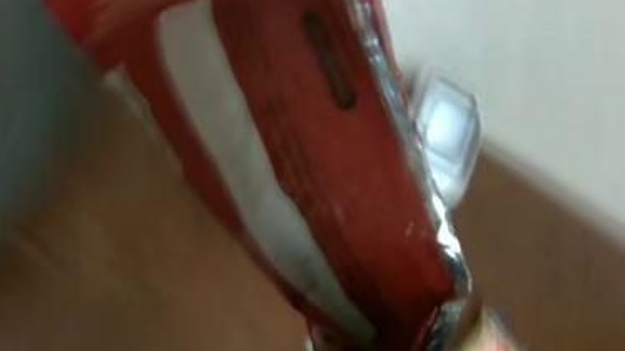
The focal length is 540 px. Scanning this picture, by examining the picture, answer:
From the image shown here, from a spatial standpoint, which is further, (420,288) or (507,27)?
(507,27)

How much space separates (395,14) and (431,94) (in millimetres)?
94

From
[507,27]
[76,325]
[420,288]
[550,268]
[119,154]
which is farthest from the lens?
[550,268]

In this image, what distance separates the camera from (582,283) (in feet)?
2.403

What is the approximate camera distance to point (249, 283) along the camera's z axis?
498 millimetres

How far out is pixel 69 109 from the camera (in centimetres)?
47.8

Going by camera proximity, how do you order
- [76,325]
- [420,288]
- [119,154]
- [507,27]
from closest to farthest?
[420,288] → [76,325] → [119,154] → [507,27]

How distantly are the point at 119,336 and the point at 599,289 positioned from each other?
646mm

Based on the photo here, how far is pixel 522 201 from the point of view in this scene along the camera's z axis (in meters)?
0.728

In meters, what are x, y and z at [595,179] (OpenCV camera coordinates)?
(0.390, 0.005, 0.702)

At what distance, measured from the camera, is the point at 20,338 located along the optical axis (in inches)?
15.92

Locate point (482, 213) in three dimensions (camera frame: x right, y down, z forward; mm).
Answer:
(220, 48, 680)

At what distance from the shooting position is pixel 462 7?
1.784 feet

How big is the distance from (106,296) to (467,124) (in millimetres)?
397

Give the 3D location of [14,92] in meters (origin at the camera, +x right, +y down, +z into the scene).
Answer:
(-0.233, -0.065, 0.462)

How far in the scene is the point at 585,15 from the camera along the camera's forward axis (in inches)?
20.07

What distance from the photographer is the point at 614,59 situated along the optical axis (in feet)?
1.769

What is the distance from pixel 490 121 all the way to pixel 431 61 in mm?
120

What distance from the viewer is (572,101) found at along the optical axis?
1.974ft

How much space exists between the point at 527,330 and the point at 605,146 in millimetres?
253

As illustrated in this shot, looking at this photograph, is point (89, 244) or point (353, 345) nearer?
point (353, 345)

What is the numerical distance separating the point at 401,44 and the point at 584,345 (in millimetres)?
468

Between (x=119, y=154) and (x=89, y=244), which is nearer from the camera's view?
(x=89, y=244)
